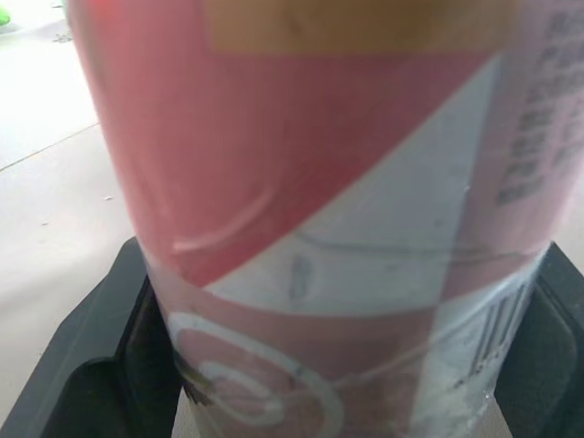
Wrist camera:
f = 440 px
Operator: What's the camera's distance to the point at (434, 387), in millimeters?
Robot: The depth is 58 millimeters.
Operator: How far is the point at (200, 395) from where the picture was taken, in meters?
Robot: I'd estimate 0.065 meters.
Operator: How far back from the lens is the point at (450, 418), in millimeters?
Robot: Close to 64 millimeters.
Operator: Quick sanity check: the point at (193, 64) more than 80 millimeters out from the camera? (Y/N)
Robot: N
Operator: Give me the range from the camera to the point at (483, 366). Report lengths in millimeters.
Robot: Looks like 62 millimeters.
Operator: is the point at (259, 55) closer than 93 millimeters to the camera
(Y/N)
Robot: Y
